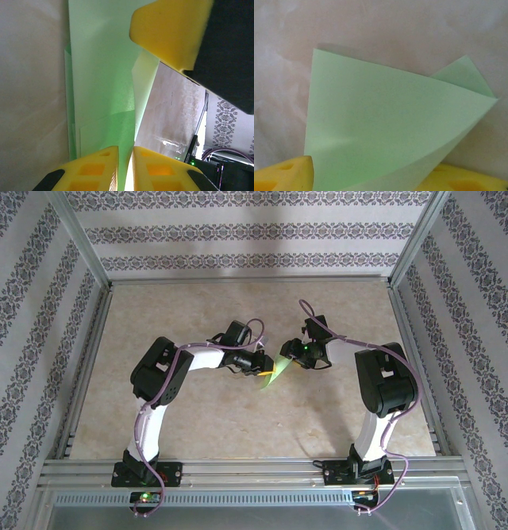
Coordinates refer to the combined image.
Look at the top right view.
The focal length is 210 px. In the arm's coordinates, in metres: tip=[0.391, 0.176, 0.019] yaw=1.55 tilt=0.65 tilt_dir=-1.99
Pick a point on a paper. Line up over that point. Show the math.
Paper: pixel (380, 127)
Where the gripper would land: (367, 164)
Offset right in the image ≈ 0.005 m
Offset up in the image ≈ 0.018 m
Image right, in the arm's axes = (cos(yaw), sin(yaw)) = (cos(1.55), sin(1.55)) = (0.021, 1.000)
Image up, in the arm's axes = (-sin(yaw), cos(yaw)) = (-1.000, 0.021)
Move = offset right × image right + offset up × image up = 0.005 × (0.021, 1.000) + 0.018 × (-1.000, 0.021) = (-0.018, 0.005) m
Target = tip + move = (0.391, 0.176) + (-0.018, 0.005) = (0.373, 0.181) m
Length of the move = √((-0.018)² + 0.005²) = 0.019 m
Lined up to begin with (within 0.02 m)? 0.019 < 0.02, so yes
